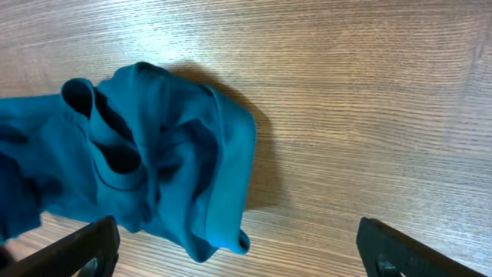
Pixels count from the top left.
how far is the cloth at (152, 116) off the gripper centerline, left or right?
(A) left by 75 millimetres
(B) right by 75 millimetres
(A) left by 75 millimetres

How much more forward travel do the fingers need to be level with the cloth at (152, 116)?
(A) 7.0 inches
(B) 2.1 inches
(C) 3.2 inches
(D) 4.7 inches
(D) 4.7 inches

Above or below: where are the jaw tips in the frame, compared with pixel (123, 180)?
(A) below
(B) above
(A) below

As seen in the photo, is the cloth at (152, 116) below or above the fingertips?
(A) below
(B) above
(B) above

